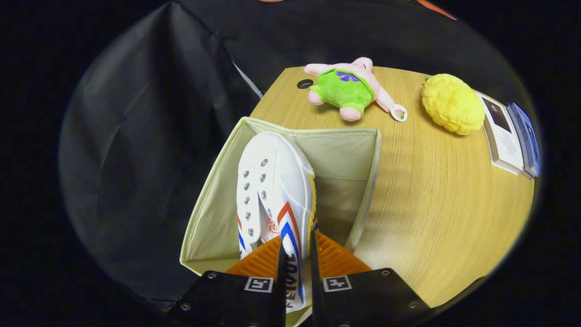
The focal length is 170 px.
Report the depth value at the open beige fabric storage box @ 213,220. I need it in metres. Close to 0.242 metres.
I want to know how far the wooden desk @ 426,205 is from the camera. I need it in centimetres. Looks like 23.9 centimetres.
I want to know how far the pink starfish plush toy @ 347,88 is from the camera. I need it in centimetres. Maybe 34.4 centimetres.
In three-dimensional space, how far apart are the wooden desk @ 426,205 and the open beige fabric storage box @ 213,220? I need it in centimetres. About 39.8 centimetres, straight-line.
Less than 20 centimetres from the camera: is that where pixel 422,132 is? no
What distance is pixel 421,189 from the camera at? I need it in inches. Somewhere near 10.3 inches.
